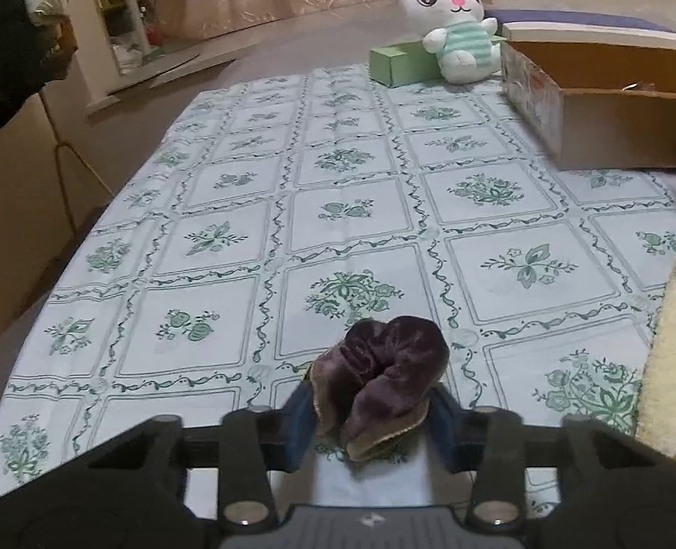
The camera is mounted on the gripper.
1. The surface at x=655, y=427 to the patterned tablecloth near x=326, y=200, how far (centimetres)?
about 25.8 cm
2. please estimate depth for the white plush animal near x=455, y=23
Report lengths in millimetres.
about 449 mm
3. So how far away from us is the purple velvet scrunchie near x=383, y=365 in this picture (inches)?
about 5.6 in
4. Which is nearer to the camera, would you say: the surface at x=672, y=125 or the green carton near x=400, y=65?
the surface at x=672, y=125
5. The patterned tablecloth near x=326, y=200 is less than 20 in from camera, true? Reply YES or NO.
YES
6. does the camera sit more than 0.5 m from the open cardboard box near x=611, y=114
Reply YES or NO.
NO
